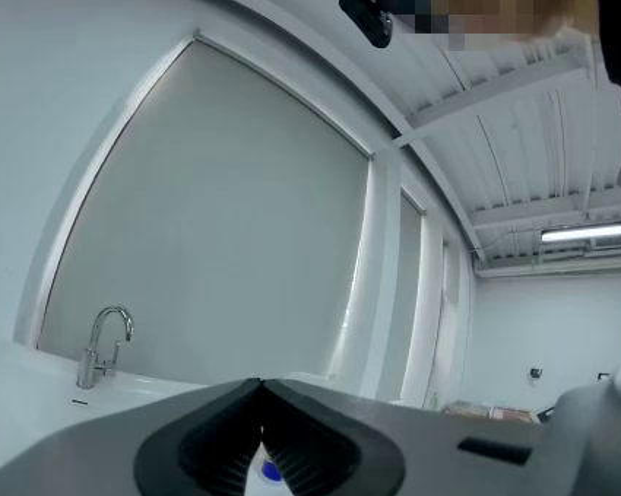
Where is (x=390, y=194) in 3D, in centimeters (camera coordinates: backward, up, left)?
(-170.1, 40.9, -61.9)

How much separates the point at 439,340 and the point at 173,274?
3.01 metres

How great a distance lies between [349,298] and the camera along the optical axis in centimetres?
146.5

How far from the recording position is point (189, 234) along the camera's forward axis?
810 mm

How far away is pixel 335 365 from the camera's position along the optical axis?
51.01 inches

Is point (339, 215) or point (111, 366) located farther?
point (339, 215)

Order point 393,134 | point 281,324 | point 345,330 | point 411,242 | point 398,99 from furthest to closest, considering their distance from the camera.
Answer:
point 411,242 > point 393,134 > point 398,99 > point 345,330 > point 281,324

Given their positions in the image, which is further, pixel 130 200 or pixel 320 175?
pixel 320 175

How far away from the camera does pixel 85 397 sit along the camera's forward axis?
29.0 cm

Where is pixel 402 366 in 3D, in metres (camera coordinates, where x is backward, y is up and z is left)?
(-1.854, -1.062, -0.891)

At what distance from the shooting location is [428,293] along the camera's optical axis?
2.14m

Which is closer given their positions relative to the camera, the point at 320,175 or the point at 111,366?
the point at 111,366

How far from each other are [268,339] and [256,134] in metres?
1.08

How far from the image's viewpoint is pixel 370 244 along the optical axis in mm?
1584

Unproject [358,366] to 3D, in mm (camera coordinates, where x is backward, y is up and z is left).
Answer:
(-1254, -718, -321)

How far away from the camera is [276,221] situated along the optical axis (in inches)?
44.44

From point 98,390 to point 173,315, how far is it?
39.5cm

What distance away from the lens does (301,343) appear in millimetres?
1141

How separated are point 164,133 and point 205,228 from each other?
1.582ft

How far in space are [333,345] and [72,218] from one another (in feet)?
4.85

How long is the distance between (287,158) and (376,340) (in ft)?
4.02

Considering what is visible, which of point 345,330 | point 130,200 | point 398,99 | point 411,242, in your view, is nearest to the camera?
point 130,200

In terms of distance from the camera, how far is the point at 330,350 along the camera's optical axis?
1.29 meters
